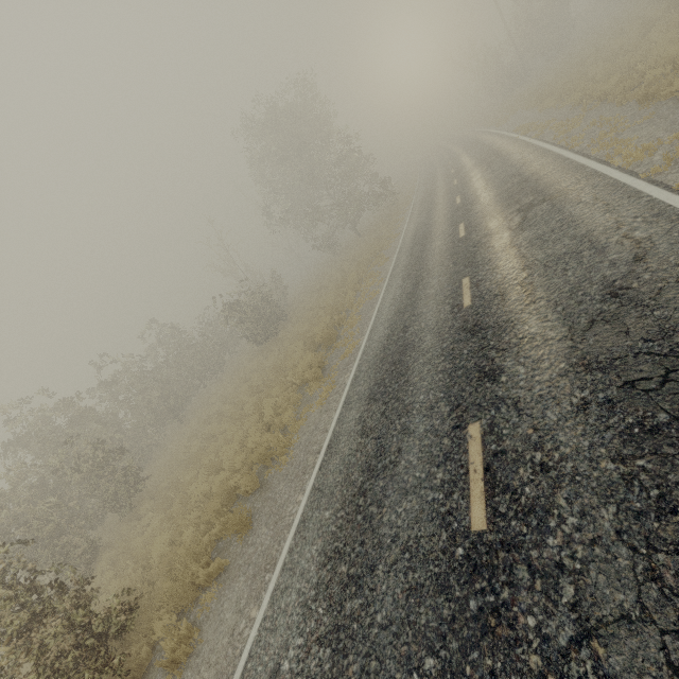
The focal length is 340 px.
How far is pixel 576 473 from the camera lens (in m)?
3.36

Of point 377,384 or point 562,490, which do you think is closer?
point 562,490

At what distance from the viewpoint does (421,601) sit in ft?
11.4

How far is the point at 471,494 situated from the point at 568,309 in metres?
3.27

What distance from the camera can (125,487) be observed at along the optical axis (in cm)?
1476

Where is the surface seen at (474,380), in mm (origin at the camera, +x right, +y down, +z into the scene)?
(2174, 657, 5457)

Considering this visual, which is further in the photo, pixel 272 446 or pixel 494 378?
pixel 272 446

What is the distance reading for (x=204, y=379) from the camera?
27875 millimetres

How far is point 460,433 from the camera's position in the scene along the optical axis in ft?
15.8

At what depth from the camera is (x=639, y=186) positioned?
657cm

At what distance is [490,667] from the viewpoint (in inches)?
107

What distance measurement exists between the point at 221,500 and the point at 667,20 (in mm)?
25128

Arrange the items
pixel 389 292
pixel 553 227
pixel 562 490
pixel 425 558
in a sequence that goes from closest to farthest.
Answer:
pixel 562 490
pixel 425 558
pixel 553 227
pixel 389 292

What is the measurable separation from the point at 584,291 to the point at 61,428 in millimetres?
24191

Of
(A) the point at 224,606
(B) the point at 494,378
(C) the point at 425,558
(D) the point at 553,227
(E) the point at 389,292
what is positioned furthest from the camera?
(E) the point at 389,292

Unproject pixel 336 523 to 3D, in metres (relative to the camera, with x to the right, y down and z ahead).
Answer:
(-0.04, 2.87, 5.30)

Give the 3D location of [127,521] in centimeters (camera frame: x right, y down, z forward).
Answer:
(-888, 764, 1425)

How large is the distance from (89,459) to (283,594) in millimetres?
13830

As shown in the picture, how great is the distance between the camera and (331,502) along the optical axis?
5.80m

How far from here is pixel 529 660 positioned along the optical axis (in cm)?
258

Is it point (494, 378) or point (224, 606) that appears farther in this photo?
point (224, 606)
